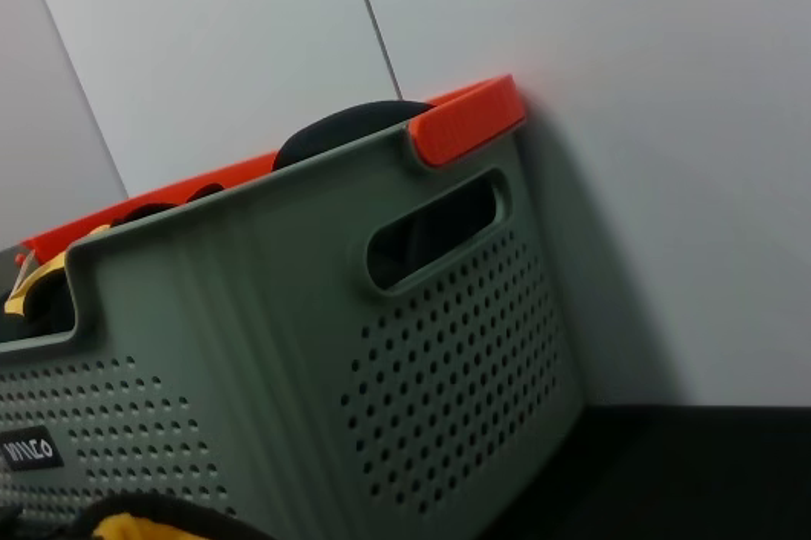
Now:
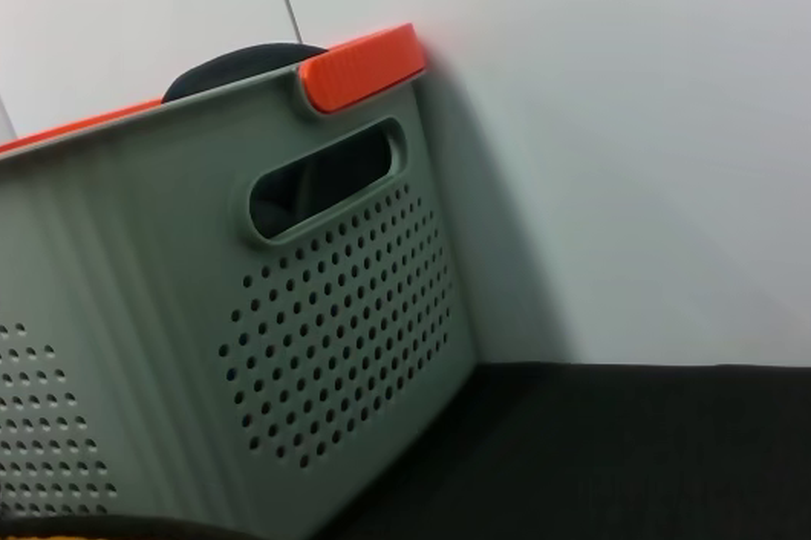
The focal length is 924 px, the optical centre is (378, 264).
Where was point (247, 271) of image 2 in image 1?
[364, 322]
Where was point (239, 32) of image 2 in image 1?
[340, 90]
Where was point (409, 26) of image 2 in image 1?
[508, 78]
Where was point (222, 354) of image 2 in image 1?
[343, 403]
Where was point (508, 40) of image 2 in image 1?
[609, 87]
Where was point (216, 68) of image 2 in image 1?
[326, 127]
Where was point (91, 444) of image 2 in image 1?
[221, 490]
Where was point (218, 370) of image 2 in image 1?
[340, 419]
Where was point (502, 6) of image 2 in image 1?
[602, 55]
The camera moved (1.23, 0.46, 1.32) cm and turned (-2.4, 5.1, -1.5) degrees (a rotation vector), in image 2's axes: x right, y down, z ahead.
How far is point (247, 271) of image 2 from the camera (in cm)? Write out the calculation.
In image 1: (364, 322)
Lens distortion: small
Without the rotation = (364, 322) rotated by (2.4, -5.1, 1.5) degrees = (280, 282)
Parallax in x = 280 - 247 = 33 px
Pixels from centre = 280 - 378 = -98 px
Depth = (focal length * move right - pixels from centre * move ahead) / parallax = (924 * 1.23 - (-98) * 1.32) / 33 = (1136.52 - (-129.36)) / 33 = 1265.88 / 33 = 38.4 cm
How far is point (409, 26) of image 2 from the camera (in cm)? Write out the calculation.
In image 1: (508, 78)
Lens distortion: small
Without the rotation = (508, 78) rotated by (2.4, -5.1, 1.5) degrees = (431, 42)
Parallax in x = 431 - 409 = 22 px
Pixels from centre = 431 - 378 = 53 px
Depth = (focal length * move right - pixels from centre * move ahead) / parallax = (924 * 1.23 - 53 * 1.32) / 22 = (1136.52 - 69.96) / 22 = 1066.56 / 22 = 48.5 cm
